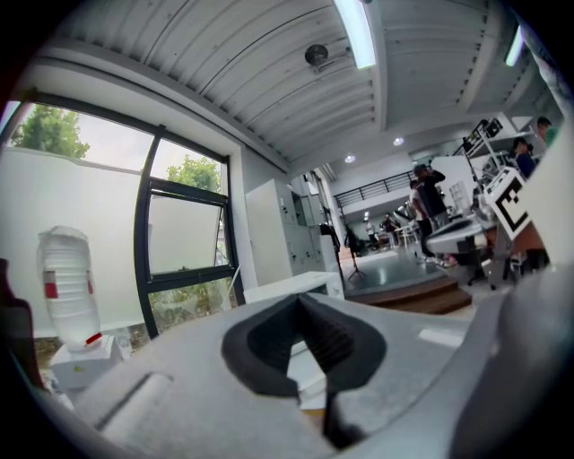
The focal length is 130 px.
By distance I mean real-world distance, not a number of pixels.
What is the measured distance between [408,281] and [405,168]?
6518 mm

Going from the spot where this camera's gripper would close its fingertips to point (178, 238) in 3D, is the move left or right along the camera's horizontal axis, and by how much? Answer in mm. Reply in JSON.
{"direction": "left", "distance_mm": 1093}

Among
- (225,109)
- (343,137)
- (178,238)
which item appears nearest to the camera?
(178,238)

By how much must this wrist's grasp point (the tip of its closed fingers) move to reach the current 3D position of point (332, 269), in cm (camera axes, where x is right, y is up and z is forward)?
(55.0, -55.1, 179.2)

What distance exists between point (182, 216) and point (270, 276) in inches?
40.61

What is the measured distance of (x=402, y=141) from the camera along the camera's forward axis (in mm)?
4483

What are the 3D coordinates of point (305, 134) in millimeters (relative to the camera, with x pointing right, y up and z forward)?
(174, 1448, 1859)

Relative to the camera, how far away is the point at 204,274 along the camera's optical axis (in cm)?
105.2

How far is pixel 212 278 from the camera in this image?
43.77 inches

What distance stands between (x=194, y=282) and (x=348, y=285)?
2357 millimetres

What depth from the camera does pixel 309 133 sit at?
6.037 feet

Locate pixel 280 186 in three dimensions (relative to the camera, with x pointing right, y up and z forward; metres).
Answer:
(-0.133, 0.401, 1.277)

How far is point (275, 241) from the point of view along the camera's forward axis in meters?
1.155

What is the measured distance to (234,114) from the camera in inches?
50.24

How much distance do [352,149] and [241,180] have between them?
1792 millimetres

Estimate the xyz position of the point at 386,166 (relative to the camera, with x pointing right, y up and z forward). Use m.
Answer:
(4.601, 3.108, 5.700)

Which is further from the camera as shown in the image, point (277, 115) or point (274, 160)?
point (274, 160)

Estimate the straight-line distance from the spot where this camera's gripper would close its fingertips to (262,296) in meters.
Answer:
0.448

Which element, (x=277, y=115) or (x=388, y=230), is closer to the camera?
(x=277, y=115)

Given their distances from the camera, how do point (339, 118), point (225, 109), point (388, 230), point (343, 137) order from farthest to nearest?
point (388, 230) > point (343, 137) > point (339, 118) > point (225, 109)

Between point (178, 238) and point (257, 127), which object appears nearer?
point (178, 238)

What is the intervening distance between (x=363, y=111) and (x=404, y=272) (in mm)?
2708

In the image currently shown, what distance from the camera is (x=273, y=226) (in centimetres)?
117.9

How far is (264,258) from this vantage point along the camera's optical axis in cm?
121.0

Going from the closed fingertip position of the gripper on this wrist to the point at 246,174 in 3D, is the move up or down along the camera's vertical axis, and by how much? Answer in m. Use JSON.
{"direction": "up", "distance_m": 0.693}

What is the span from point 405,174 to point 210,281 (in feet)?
26.771

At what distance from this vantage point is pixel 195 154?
1.248 metres
